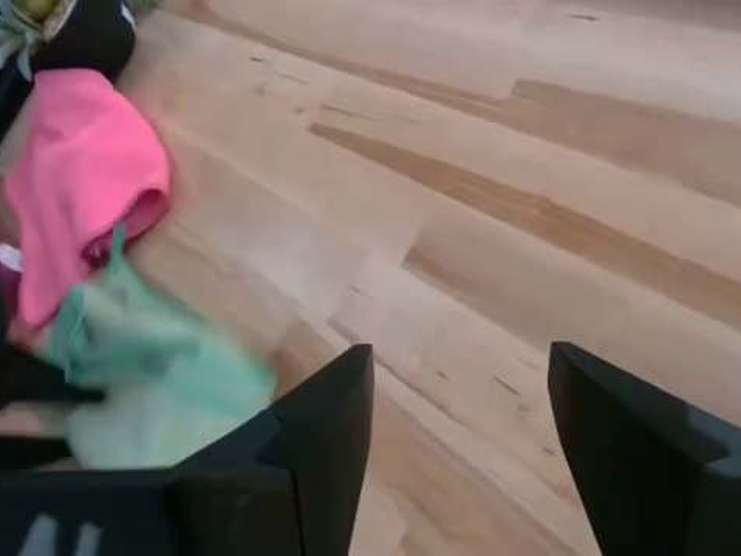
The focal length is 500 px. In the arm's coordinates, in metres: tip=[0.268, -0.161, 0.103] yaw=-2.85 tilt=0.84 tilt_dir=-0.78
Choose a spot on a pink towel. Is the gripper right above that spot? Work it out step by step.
Pink towel: pixel (88, 181)
Spot straight below the gripper: (577, 411)
Offset right in the image ≈ -0.325 m
Offset up in the image ≈ 0.174 m
Image right, in the arm's axes = (cos(yaw), sin(yaw)) = (cos(-2.85), sin(-2.85)) = (-0.958, -0.287)
Image up, in the arm's axes = (-sin(yaw), cos(yaw)) = (0.287, -0.958)
Move = offset right * image right + offset up * image up = -0.325 * (-0.958, -0.287) + 0.174 * (0.287, -0.958) = (0.361, -0.073) m
Goal = tip + move = (0.268, -0.161) + (0.361, -0.073) = (0.629, -0.234) m
Length of the move = sqrt(0.361^2 + (-0.073)^2) = 0.368 m
Lined up (within 0.02 m)? 0.368 >= 0.02, so no
